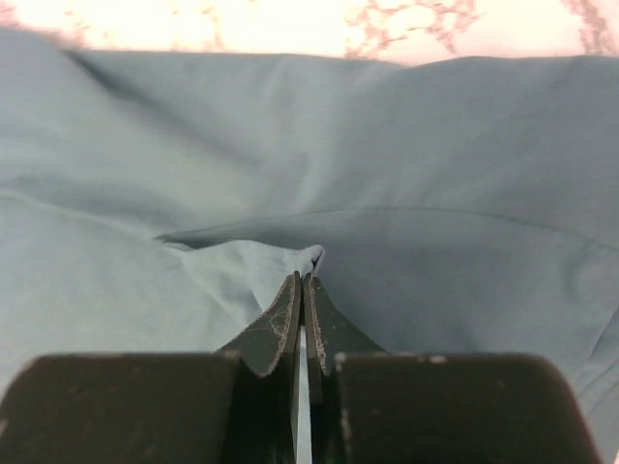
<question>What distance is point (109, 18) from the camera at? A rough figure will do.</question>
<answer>Maybe 0.23 meters.</answer>
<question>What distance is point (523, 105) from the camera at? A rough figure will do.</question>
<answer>Maybe 0.17 meters.</answer>
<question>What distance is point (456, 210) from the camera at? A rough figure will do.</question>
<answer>Maybe 0.18 meters.</answer>
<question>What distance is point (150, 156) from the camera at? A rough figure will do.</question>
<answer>Maybe 0.23 meters.</answer>
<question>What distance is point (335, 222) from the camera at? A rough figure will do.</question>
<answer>Maybe 0.20 meters.</answer>
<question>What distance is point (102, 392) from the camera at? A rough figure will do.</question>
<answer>Maybe 0.03 meters.</answer>
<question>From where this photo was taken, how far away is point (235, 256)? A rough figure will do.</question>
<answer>Depth: 0.21 meters.</answer>
